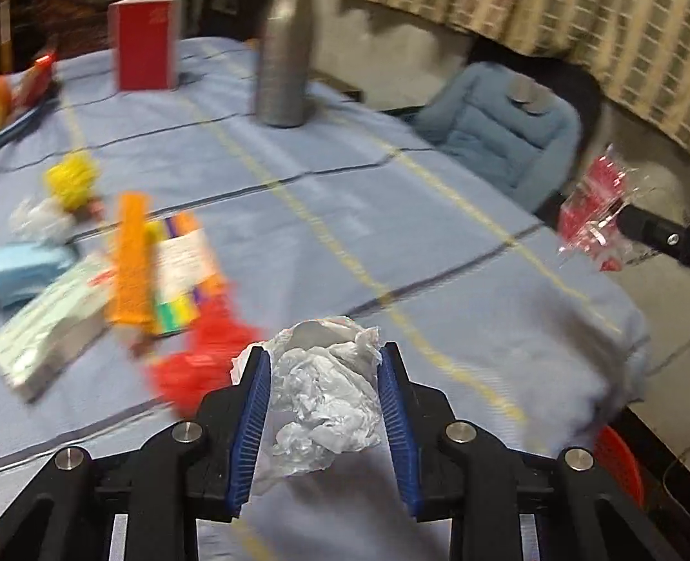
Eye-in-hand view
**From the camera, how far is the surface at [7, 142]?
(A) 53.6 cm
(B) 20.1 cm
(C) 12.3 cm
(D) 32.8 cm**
(D)

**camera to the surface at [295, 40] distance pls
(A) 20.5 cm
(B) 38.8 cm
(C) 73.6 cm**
(B)

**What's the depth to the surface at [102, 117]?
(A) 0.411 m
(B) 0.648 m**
(A)

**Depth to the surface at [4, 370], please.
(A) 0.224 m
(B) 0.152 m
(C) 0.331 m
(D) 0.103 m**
(B)

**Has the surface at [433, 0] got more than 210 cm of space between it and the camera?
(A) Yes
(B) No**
(B)

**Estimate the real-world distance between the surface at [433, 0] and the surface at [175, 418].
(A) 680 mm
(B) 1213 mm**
(B)

